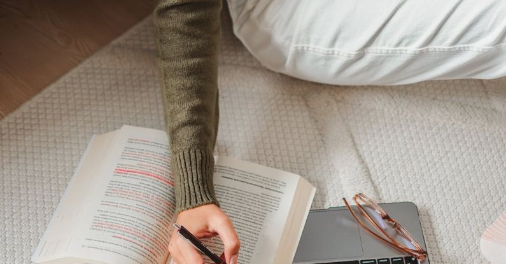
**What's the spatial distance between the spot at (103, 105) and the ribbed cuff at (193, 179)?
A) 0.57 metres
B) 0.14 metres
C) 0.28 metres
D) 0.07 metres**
C

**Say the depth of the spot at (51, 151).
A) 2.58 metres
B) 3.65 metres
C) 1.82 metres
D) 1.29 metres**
D

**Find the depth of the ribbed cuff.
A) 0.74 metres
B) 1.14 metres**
B

